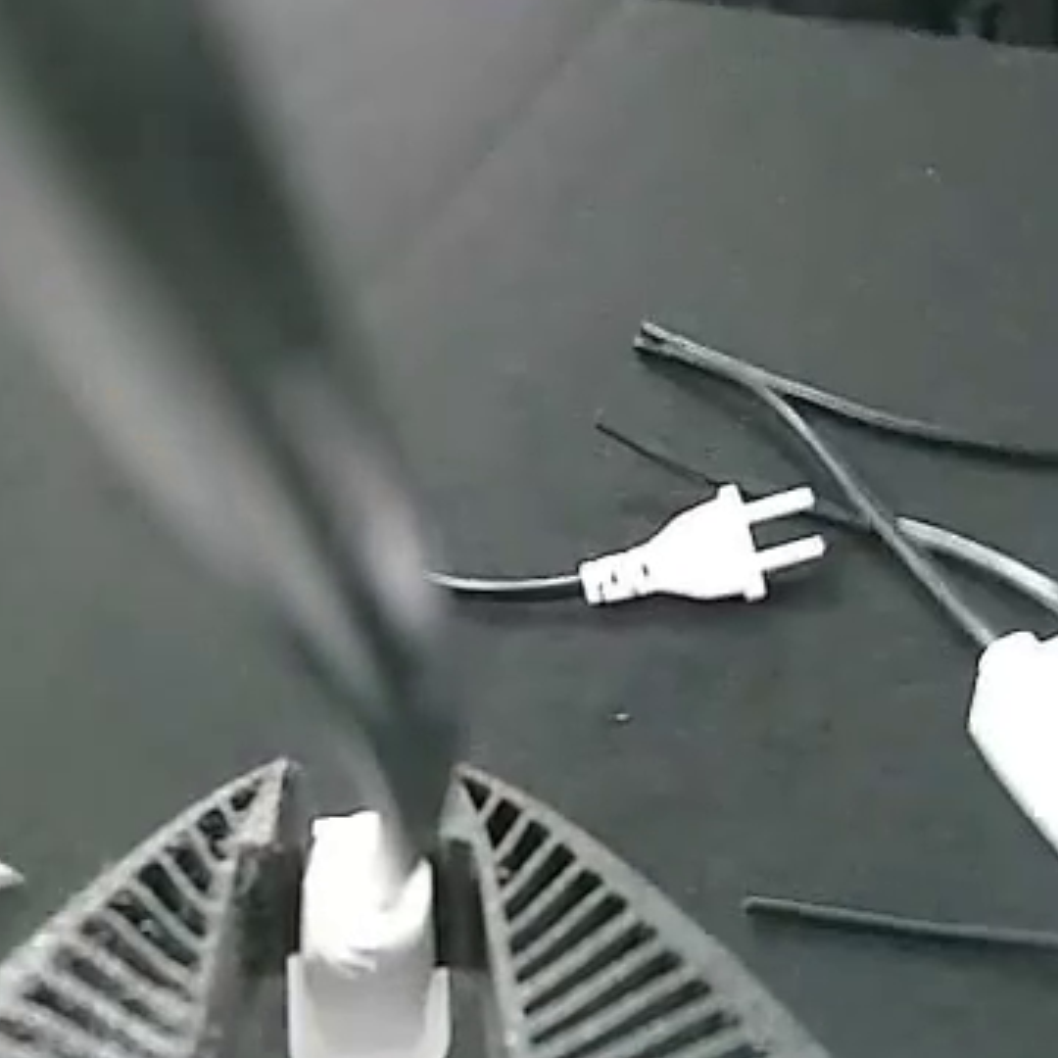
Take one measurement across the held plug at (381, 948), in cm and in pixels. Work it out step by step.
Real size ≈ 1.3 cm
Endpoints: (294, 953), (435, 945)
Size in the image = sqrt((435 - 294)^2 + (953 - 945)^2) = 141 px
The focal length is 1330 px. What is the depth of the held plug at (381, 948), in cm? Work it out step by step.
Depth = focal length * real size / size in the image = 1330 * 1.3 / 141 = 12.3 cm
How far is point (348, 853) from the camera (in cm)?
12.1
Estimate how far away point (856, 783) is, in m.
0.263
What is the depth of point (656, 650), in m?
0.291
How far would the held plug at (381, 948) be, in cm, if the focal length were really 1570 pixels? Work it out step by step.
Depth = focal length * real size / size in the image = 1570 * 1.3 / 141 = 14.5 cm
